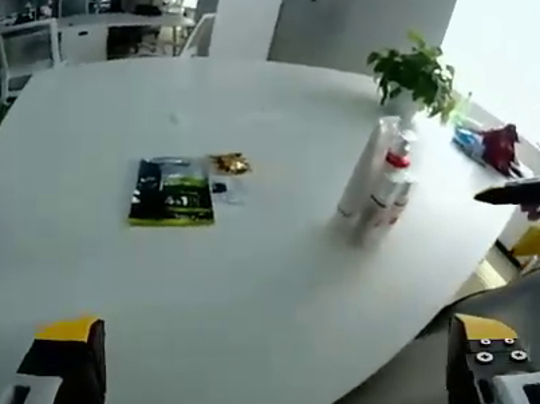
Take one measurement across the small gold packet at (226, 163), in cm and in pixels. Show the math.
Real span ≈ 6.5 cm
Edge pixels: (213, 163), (249, 163)
Span in pixels = 249 - 213 = 36 px
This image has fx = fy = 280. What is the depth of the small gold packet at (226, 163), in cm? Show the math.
Depth = focal length × real span / span in pixels = 280 × 6.5 / 36 = 50.6 cm
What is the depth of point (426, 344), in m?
0.294
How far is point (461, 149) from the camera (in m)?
0.997
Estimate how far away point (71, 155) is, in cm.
40.4
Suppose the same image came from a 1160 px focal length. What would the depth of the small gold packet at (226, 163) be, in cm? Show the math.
Depth = focal length × real span / span in pixels = 1160 × 6.5 / 36 = 209.4 cm
